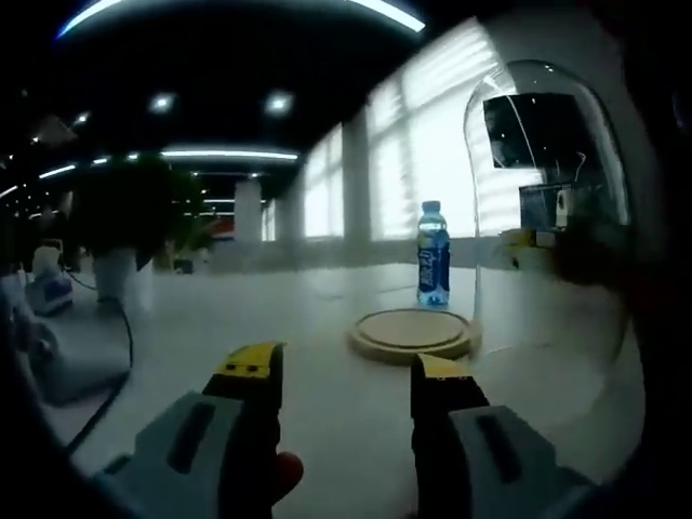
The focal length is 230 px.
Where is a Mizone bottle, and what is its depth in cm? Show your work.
Pixel: (434, 255)
Endpoints: (417, 253), (449, 253)
Span in the image = 449 - 417 = 32 px
Physical span ≈ 6.4 cm
Depth = focal length × physical span / span in the image = 230 × 6.4 / 32 = 46.0 cm
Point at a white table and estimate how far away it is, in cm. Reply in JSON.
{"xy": [324, 314], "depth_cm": 40.9}
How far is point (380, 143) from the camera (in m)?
2.460
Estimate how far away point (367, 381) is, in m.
0.183
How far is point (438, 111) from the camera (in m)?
1.635
